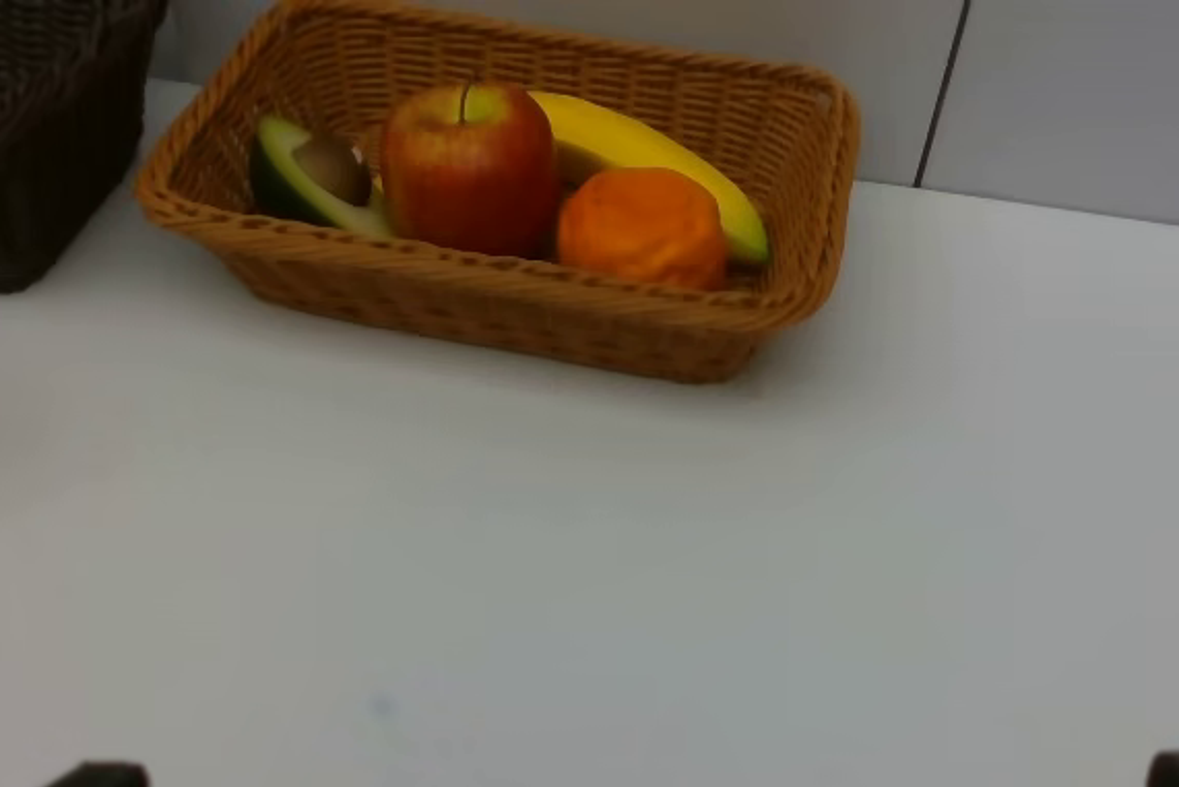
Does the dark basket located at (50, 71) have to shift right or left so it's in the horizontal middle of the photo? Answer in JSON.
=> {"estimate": "right"}
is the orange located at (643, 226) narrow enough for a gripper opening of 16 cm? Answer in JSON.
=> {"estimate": true}
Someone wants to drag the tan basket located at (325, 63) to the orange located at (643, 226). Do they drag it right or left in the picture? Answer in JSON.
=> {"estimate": "right"}
